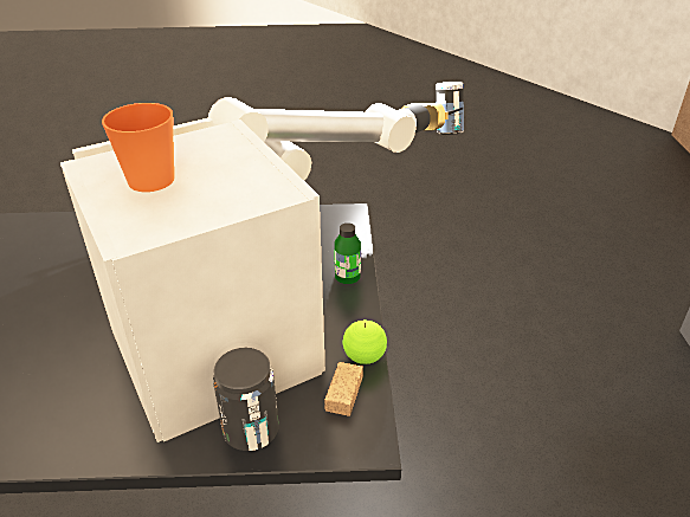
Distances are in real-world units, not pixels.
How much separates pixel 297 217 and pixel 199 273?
147 mm

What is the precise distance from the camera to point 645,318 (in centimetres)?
237.6

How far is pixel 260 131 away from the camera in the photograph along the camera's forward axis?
1172 millimetres

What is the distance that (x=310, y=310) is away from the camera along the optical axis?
94.6 cm

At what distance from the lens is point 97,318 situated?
1.148 metres

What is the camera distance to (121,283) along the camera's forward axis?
2.473 feet

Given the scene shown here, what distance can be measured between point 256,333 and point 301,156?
1.549 feet

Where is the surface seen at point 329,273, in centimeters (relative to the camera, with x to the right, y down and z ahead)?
(-3.0, 3.0, 124.9)

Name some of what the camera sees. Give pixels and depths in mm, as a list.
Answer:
- can [451,102]: 1538 mm
- bottle [347,254]: 1181 mm
- box [343,388]: 981 mm
- cup [143,147]: 802 mm

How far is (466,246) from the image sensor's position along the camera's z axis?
2740mm

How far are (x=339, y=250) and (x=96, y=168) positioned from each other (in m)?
0.456

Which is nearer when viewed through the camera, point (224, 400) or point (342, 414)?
point (224, 400)

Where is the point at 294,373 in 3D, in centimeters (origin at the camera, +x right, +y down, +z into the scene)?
(-8.0, 18.1, 100.4)

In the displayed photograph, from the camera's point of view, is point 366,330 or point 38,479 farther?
point 366,330

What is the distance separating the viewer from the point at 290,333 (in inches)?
37.41

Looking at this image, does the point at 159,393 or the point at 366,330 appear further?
the point at 366,330

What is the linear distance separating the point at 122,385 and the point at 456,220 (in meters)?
2.099

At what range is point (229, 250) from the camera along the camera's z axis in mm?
809
